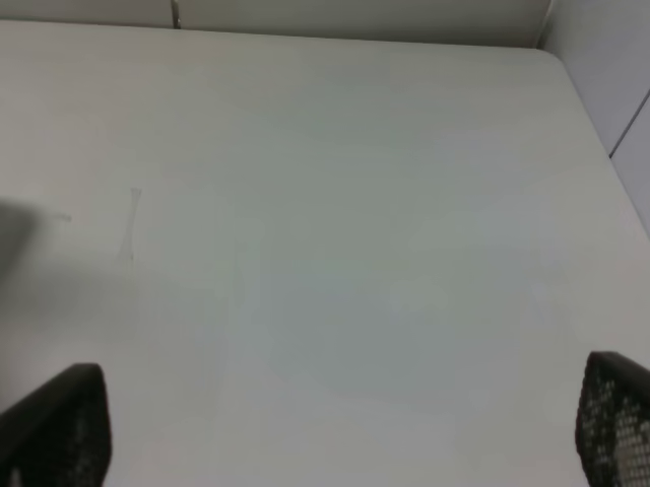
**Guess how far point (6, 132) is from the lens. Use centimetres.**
53.6 cm

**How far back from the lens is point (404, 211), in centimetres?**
52.3 cm

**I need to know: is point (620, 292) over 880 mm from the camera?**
nope

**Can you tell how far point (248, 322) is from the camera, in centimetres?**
43.6 cm

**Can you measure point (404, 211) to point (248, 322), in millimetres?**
171 mm

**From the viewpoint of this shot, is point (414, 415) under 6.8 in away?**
nope

